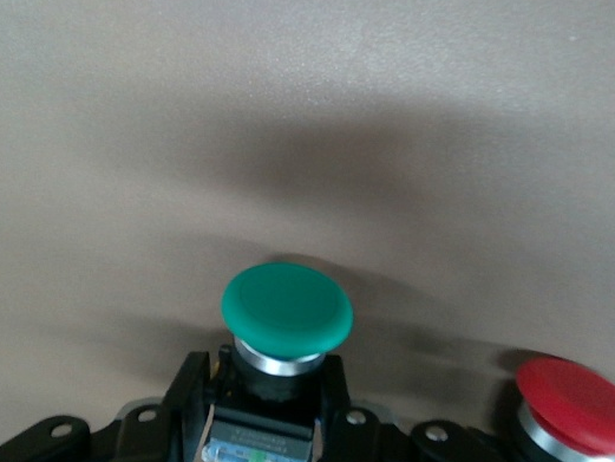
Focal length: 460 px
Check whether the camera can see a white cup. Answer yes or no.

no

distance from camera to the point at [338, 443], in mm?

about 107 millimeters

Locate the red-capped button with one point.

[583, 409]

